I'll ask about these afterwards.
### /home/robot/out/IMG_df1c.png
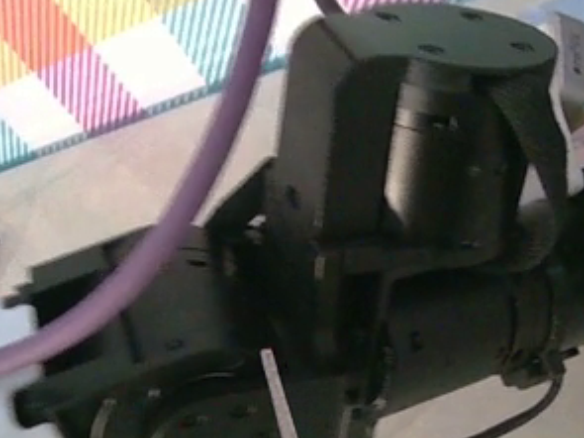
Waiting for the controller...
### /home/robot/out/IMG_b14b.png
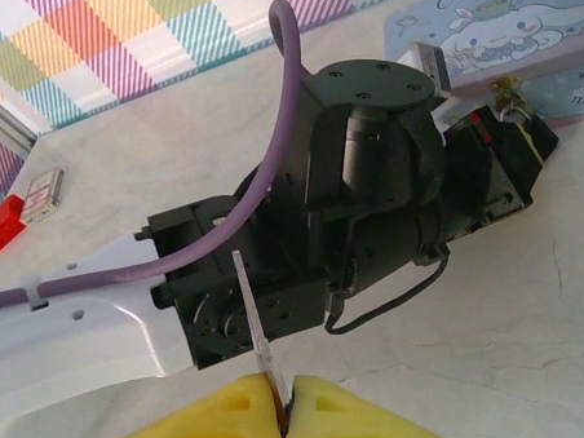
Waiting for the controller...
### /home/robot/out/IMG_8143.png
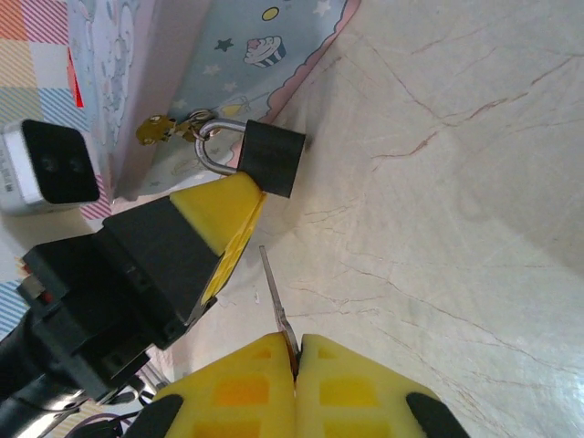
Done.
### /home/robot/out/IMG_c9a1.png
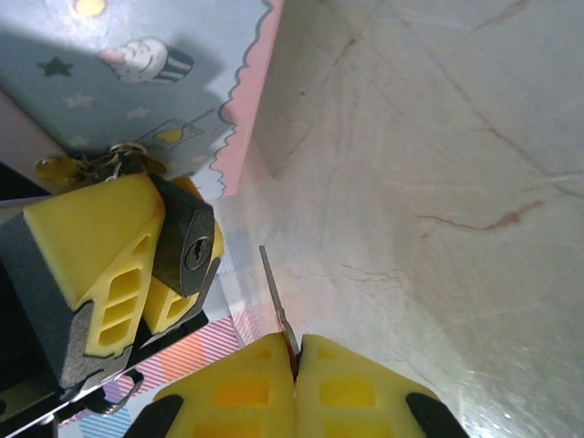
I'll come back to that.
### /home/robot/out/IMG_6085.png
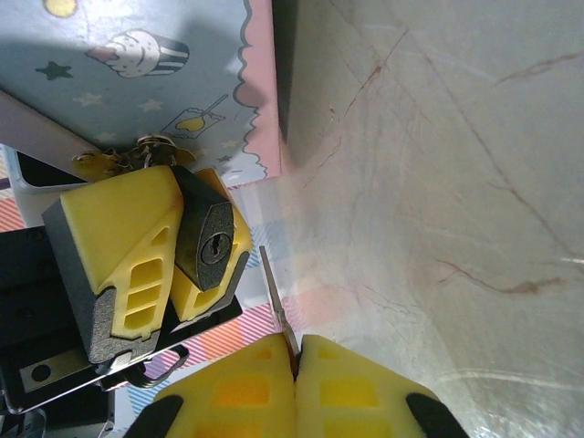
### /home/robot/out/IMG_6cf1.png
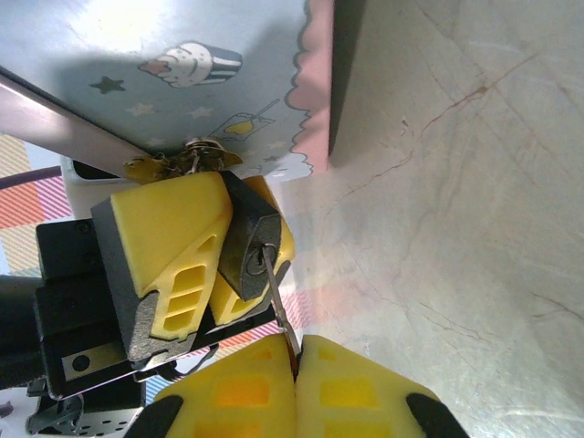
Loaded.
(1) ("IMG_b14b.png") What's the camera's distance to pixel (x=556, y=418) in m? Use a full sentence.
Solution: Measured from the camera, pixel (x=556, y=418) is 0.302m away.
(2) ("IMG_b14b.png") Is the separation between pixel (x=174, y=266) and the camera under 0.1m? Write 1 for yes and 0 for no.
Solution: 0
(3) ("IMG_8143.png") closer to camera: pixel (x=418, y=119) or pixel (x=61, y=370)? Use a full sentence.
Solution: Comparing pixel (x=418, y=119) and pixel (x=61, y=370), the smaller distance from the camera belongs to pixel (x=418, y=119).
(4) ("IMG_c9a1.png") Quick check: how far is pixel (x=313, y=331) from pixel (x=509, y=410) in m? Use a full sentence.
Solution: The distance separating pixel (x=313, y=331) and pixel (x=509, y=410) is roughly 0.125m.
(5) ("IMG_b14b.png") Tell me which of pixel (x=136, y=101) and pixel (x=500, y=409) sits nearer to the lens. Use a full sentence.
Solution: Out of pixel (x=136, y=101) and pixel (x=500, y=409), closest to the camera is pixel (x=500, y=409).
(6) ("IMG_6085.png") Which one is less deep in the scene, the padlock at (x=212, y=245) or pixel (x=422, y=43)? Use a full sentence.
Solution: When the padlock at (x=212, y=245) and pixel (x=422, y=43) are compared by distance to the camera, the closer is pixel (x=422, y=43).
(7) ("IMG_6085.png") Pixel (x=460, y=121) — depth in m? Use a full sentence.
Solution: The estimated depth of pixel (x=460, y=121) from the camera is 0.059m.
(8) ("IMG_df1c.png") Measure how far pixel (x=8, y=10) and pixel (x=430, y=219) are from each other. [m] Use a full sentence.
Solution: The vector from pixel (x=8, y=10) to pixel (x=430, y=219) has a length of 0.717m.
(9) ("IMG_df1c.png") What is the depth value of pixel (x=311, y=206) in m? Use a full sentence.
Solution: Pixel (x=311, y=206) sits 0.194m from the camera.
